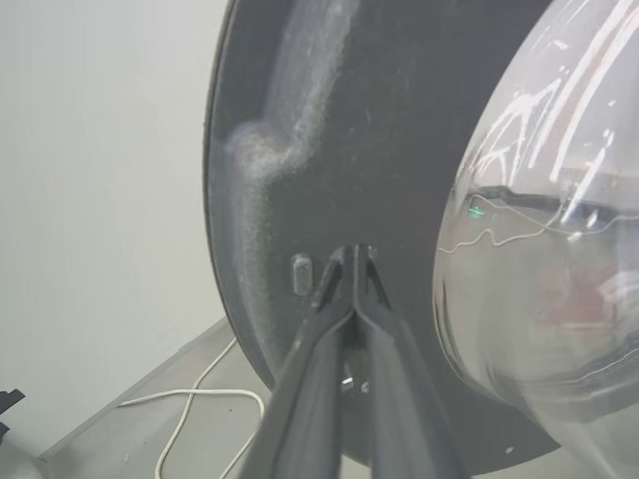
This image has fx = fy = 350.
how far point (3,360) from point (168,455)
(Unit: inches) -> about 13.2 inches
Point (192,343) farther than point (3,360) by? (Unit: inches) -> about 13.4 inches
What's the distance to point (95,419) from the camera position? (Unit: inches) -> about 31.2 inches
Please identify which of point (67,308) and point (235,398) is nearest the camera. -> point (67,308)
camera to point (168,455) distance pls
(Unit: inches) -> about 28.7 inches
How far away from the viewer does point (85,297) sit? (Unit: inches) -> about 27.6 inches
